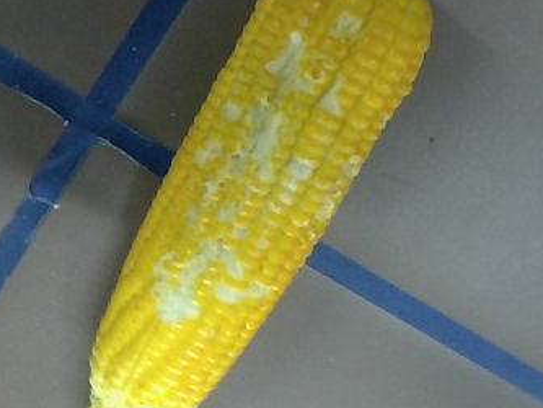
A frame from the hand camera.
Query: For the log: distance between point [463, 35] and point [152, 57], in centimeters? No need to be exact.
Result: roughly 10 centimeters
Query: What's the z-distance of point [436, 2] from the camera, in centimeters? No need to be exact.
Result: roughly 24 centimeters
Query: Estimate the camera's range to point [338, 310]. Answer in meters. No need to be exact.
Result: roughly 0.27 meters
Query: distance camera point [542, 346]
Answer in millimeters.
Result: roughly 285 millimeters
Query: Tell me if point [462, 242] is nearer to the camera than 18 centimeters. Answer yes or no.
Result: no
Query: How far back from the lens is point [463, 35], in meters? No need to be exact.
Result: roughly 0.25 meters
